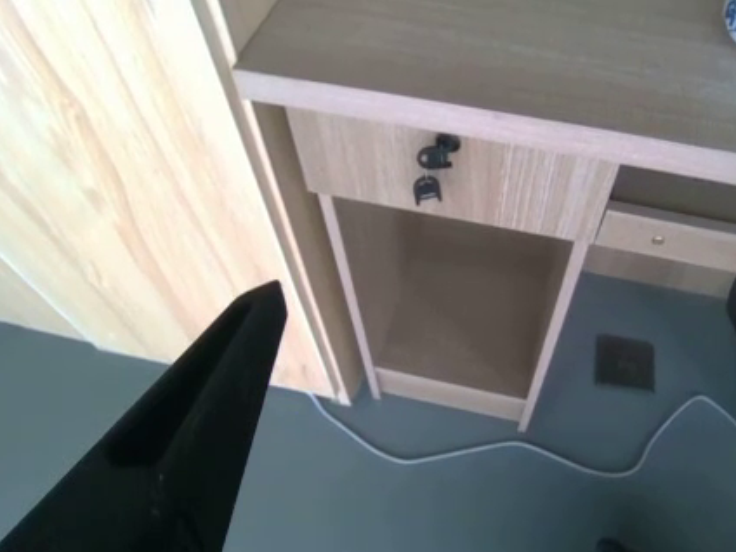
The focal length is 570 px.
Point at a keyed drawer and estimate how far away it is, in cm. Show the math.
Location: (518, 188)
Edges: (297, 148), (605, 204)
Apparent size = √((605 - 297)² + (204 - 148)²) = 313 px
True size ≈ 29.6 cm
Distance from the camera = focal length · true size / apparent size = 570 · 29.6 / 313 = 53.9 cm
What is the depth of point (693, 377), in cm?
114.7
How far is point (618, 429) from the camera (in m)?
1.095
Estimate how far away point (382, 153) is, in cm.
52.7
